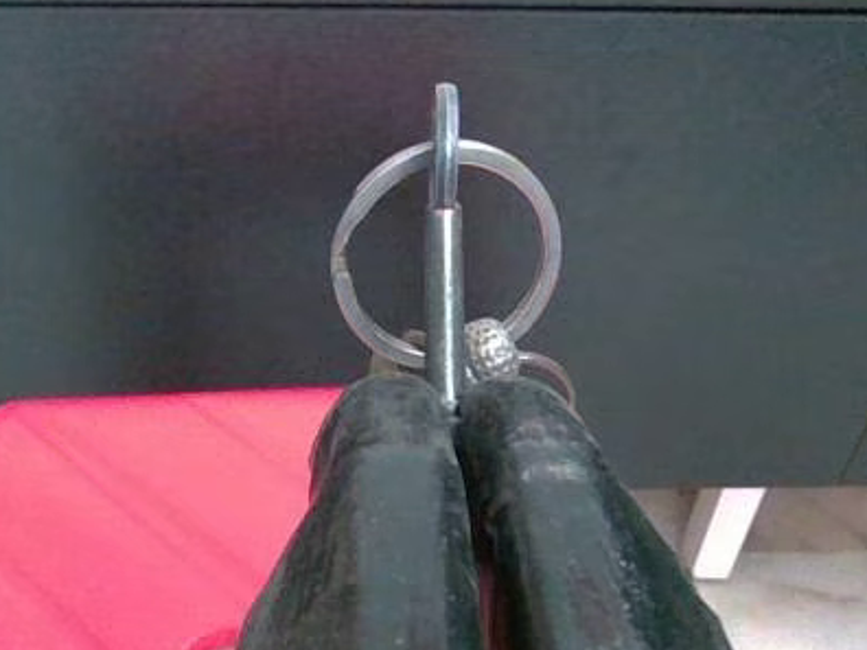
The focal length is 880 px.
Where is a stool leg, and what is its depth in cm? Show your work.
Location: (725, 511)
Opposite edges: (690, 517), (745, 539)
Size in pixels = sqrt((745 - 690)**2 + (539 - 517)**2) = 59 px
Physical size ~ 5.1 cm
Depth = focal length * physical size / size in pixels = 880 * 5.1 / 59 = 76.1 cm
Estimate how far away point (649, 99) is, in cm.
43.0
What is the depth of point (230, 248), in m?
0.474
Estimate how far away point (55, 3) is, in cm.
39.7
